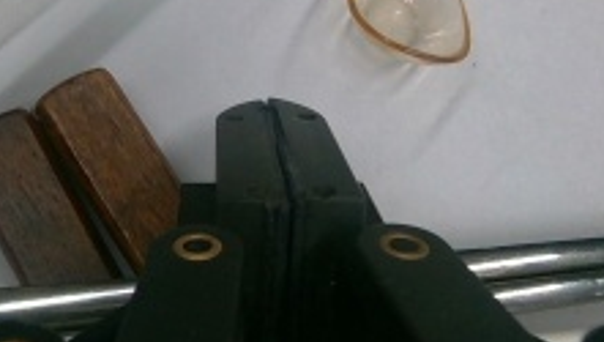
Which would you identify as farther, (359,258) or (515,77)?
(515,77)

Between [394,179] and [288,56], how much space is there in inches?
1.35

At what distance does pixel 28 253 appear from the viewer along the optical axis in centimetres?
9.4

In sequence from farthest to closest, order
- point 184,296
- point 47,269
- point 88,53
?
point 88,53, point 47,269, point 184,296

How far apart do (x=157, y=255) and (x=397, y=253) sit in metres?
0.028

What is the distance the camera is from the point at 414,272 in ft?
0.224

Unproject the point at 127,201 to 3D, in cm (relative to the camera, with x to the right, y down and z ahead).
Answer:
(-3.0, 0.5, 10.1)

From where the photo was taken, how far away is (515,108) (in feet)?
0.443

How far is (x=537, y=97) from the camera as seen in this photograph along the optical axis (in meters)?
0.137

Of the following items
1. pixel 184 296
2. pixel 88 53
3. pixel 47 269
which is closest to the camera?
pixel 184 296

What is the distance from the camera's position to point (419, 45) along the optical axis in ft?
0.442

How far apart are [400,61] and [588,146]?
4.3 cm

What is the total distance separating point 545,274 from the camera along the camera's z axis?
106mm

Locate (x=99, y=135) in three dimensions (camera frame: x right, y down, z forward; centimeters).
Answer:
(-3.7, -0.6, 10.3)

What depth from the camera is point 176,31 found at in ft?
0.413

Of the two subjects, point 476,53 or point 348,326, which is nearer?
point 348,326

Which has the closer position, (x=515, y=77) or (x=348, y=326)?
(x=348, y=326)

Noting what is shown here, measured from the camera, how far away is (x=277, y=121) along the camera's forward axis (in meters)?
0.096

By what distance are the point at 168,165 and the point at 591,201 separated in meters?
0.086

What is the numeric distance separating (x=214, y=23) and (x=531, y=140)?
72 mm

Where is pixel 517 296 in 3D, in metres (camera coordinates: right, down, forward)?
(0.034, 0.020, 0.104)

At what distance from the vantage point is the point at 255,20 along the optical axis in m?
0.130

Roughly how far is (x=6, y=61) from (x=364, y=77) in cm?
7.7
